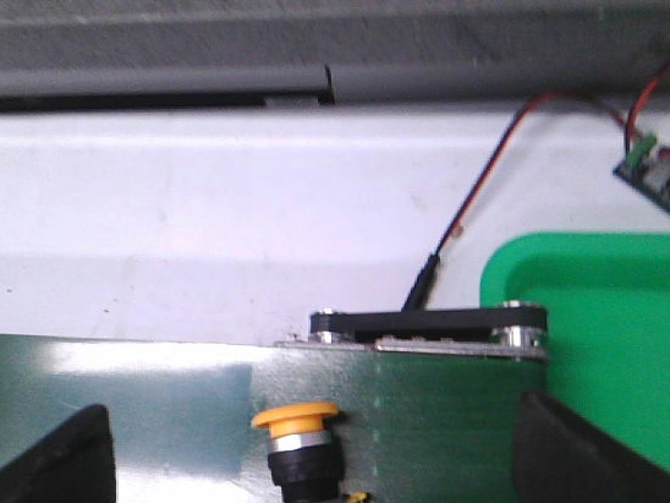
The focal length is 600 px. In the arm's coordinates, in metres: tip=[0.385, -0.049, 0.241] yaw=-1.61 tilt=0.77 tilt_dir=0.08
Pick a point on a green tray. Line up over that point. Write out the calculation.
Green tray: at (618, 332)
Spot straight below the gripper: (363, 497)
Gap right in the image ≈ 0.142 m
Gap up in the image ≈ 0.088 m
Image right, in the arm's axes = (cos(yaw), sin(yaw)) = (cos(-1.61), sin(-1.61)) = (-0.039, -0.999)
Image up, in the arm's axes = (-sin(yaw), cos(yaw)) = (0.999, -0.039)
Move = gap right * image right + gap up * image up = 0.142 * (-0.039, -0.999) + 0.088 * (0.999, -0.039) = (0.082, -0.145) m
Goal = tip + move = (0.385, -0.049) + (0.082, -0.145) = (0.467, -0.194) m
Distance to move = sqrt(0.082^2 + (-0.145)^2) = 0.167 m
Lined up already (within 0.02 m)? 0.167 >= 0.02, so no
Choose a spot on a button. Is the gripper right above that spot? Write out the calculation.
Button: at (302, 484)
Spot straight below the gripper: (363, 497)
Gap right in the image ≈ -0.025 m
Gap up in the image ≈ 0.005 m
Image right, in the arm's axes = (cos(yaw), sin(yaw)) = (cos(-1.61), sin(-1.61)) = (-0.039, -0.999)
Image up, in the arm's axes = (-sin(yaw), cos(yaw)) = (0.999, -0.039)
Move = gap right * image right + gap up * image up = -0.025 * (-0.039, -0.999) + 0.005 * (0.999, -0.039) = (0.006, 0.025) m
Goal = tip + move = (0.385, -0.049) + (0.006, 0.025) = (0.391, -0.024) m
Distance to move = sqrt(0.006^2 + 0.025^2) = 0.026 m
Lined up (within 0.02 m)? 0.026 >= 0.02, so no
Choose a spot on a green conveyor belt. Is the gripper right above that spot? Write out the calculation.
Green conveyor belt: at (166, 491)
Spot straight below the gripper: (363, 497)
Gap right in the image ≈ -0.090 m
Gap up in the image ≈ 0.005 m
Image right, in the arm's axes = (cos(yaw), sin(yaw)) = (cos(-1.61), sin(-1.61)) = (-0.039, -0.999)
Image up, in the arm's axes = (-sin(yaw), cos(yaw)) = (0.999, -0.039)
Move = gap right * image right + gap up * image up = -0.090 * (-0.039, -0.999) + 0.005 * (0.999, -0.039) = (0.009, 0.090) m
Goal = tip + move = (0.385, -0.049) + (0.009, 0.090) = (0.394, 0.041) m
Distance to move = sqrt(0.009^2 + 0.090^2) = 0.090 m
Lined up (within 0.02 m)? 0.090 >= 0.02, so no
